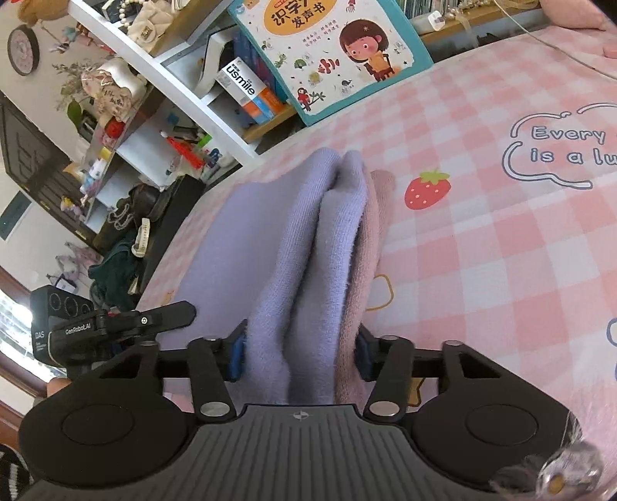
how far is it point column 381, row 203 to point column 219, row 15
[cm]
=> 55.8 cm
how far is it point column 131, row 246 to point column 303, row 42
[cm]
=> 64.8 cm
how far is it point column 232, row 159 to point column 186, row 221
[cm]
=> 18.6 cm
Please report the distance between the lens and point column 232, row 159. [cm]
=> 66.6 cm
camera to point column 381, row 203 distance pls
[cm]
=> 21.8 cm
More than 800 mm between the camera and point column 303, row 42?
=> No
